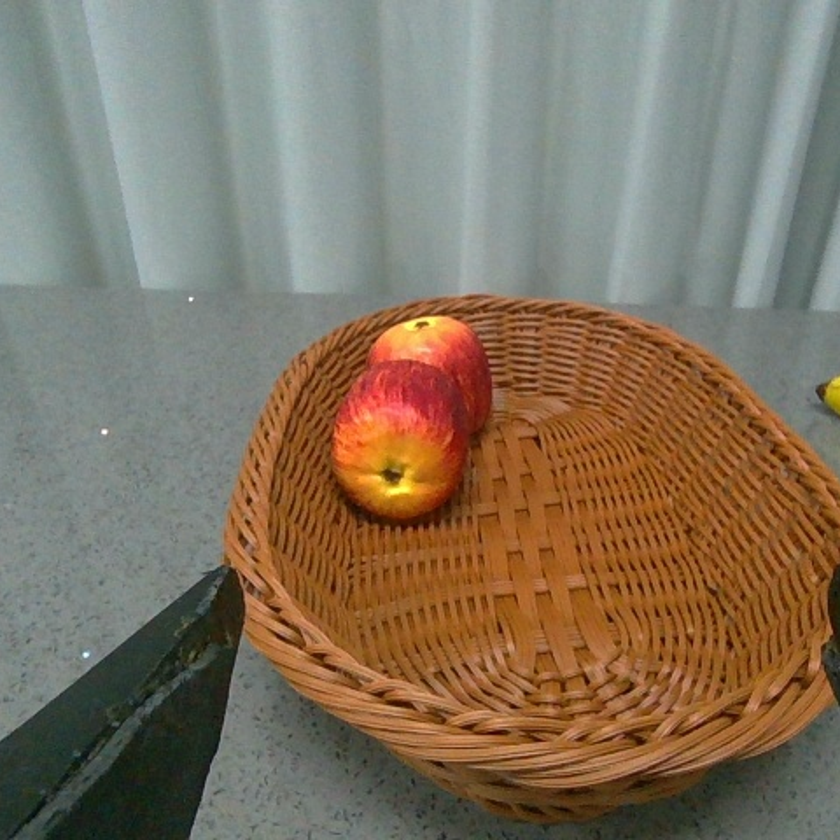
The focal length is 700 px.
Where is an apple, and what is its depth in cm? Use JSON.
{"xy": [401, 424], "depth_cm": 31.0}
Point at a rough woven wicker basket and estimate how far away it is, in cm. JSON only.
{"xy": [599, 630], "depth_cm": 27.9}
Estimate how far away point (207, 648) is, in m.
0.09
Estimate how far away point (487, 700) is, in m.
0.25
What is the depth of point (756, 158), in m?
0.62
